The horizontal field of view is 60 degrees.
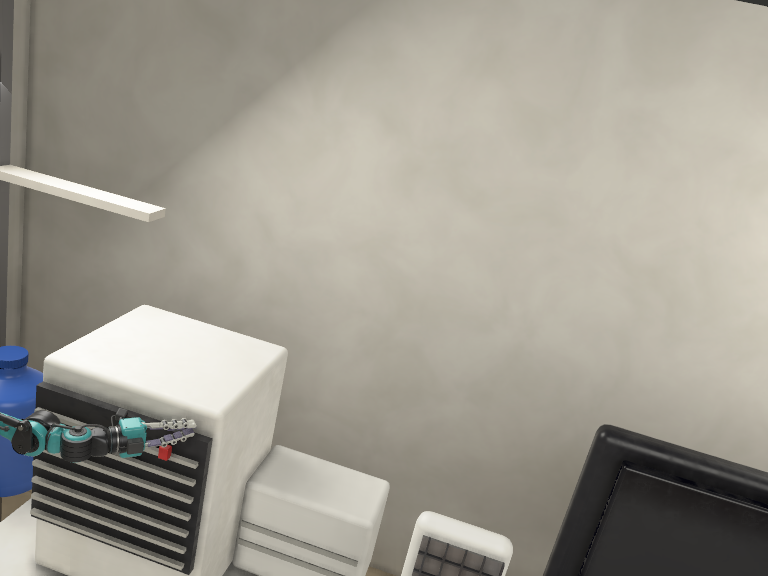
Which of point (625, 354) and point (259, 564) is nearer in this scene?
point (259, 564)

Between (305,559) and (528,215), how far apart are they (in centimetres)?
151.7

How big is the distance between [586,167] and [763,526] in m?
1.412

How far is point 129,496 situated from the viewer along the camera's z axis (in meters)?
1.764

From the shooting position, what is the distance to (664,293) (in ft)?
8.574

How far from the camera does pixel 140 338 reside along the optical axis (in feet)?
6.467

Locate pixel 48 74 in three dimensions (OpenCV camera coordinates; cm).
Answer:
(-149.7, -95.3, 296.4)

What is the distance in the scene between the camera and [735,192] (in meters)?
2.452

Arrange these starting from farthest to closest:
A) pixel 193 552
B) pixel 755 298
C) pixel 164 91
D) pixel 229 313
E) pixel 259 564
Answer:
pixel 229 313
pixel 164 91
pixel 755 298
pixel 259 564
pixel 193 552

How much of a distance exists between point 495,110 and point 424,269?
27.77 inches

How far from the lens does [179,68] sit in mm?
2814

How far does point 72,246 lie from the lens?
3.191 m

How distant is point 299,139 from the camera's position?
2.780 metres

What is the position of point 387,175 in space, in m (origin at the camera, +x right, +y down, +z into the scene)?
(0.014, -0.464, 2.737)

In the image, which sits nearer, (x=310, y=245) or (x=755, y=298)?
(x=755, y=298)

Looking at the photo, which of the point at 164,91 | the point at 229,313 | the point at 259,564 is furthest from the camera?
the point at 229,313

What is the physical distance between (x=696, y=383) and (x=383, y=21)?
1.903m

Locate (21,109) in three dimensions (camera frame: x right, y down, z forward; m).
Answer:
(-1.640, -0.808, 3.005)

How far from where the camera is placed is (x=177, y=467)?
5.664 feet

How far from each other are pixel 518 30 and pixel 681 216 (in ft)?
3.056

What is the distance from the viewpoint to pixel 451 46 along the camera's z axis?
8.325 feet

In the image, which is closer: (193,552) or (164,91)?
(193,552)

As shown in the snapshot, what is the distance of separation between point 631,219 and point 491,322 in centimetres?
69.3
